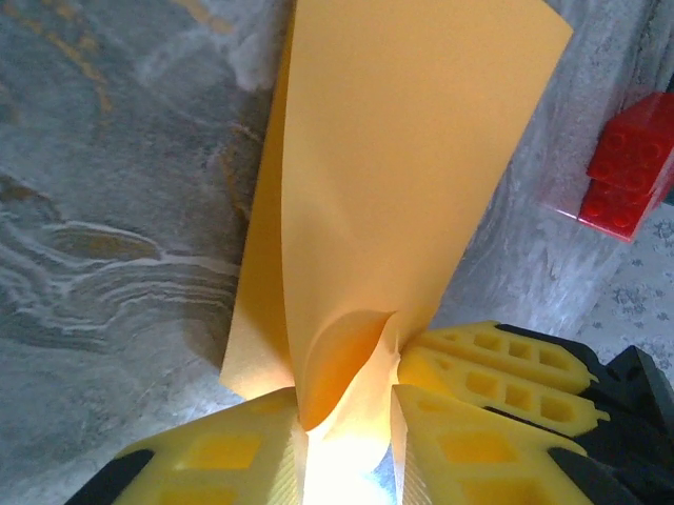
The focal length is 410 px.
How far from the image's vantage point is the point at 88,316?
0.065m

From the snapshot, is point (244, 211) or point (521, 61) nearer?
point (244, 211)

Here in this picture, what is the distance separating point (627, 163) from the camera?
0.212 metres

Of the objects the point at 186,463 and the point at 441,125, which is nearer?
the point at 186,463

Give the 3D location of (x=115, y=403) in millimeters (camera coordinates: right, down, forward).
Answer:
(-43, 28, 77)

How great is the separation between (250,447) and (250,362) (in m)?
0.029

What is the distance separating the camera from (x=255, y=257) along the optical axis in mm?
82

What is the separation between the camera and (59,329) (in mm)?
63

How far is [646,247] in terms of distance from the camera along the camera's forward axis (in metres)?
0.618

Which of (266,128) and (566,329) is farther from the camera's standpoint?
(566,329)

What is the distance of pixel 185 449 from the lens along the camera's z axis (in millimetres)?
64

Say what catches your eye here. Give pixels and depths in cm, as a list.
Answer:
- small red plastic block (632, 158): 20.9 cm

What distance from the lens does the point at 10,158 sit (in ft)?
0.160

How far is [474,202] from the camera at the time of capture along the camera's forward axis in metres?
0.141

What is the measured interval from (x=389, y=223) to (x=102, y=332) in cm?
7.0

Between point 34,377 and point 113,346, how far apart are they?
0.012 m

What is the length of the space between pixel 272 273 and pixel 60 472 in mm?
54

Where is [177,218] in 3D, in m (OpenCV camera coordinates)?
(-0.027, -0.006, 0.068)
